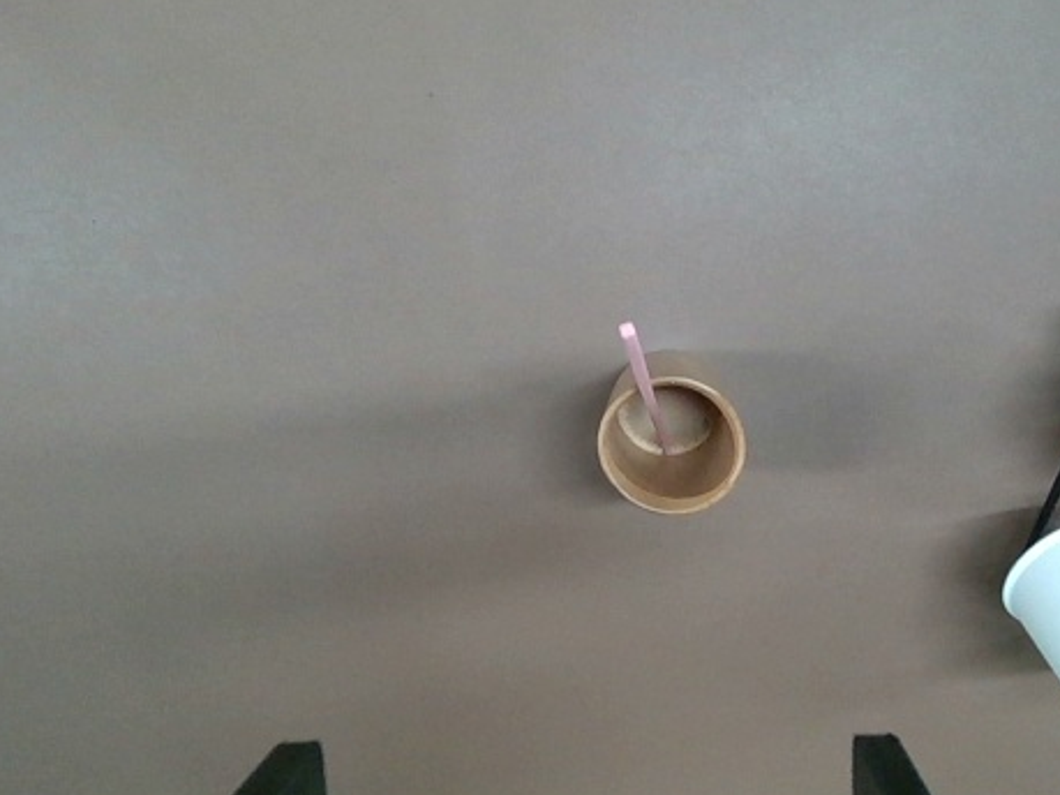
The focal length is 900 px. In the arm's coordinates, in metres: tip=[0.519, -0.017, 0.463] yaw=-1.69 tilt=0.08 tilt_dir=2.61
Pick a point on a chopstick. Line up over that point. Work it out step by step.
Chopstick: at (643, 377)
Spot straight below the gripper: (647, 406)
Offset right in the image ~ -0.003 m
Offset up in the image ~ 0.017 m
Image right, in the arm's axes = (cos(yaw), sin(yaw)) = (cos(-1.69), sin(-1.69)) = (-0.119, -0.993)
Image up, in the arm's axes = (-sin(yaw), cos(yaw)) = (0.993, -0.119)
Move = offset right * image right + offset up * image up = -0.003 * (-0.119, -0.993) + 0.017 * (0.993, -0.119) = (0.017, 0.001) m
New position = tip + move = (0.519, -0.017) + (0.017, 0.001) = (0.536, -0.016) m
Length of the move = sqrt(0.017**2 + 0.001**2) = 0.017 m
Lined up before the move (within 0.02 m)? 0.017 < 0.02, so yes
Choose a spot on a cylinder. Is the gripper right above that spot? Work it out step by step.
Cylinder: at (673, 444)
Spot straight below the gripper: (647, 406)
Offset right in the image ~ 0.015 m
Offset up in the image ~ -0.039 m
Image right, in the arm's axes = (cos(yaw), sin(yaw)) = (cos(-1.69), sin(-1.69)) = (-0.119, -0.993)
Image up, in the arm's axes = (-sin(yaw), cos(yaw)) = (0.993, -0.119)
Move = offset right * image right + offset up * image up = 0.015 * (-0.119, -0.993) + (-0.039) * (0.993, -0.119) = (-0.041, -0.010) m
New position = tip + move = (0.519, -0.017) + (-0.041, -0.010) = (0.478, -0.027) m
Length of the move = sqrt((-0.041)**2 + (-0.010)**2) = 0.042 m
Lined up (within 0.02 m)? 0.042 >= 0.02, so no
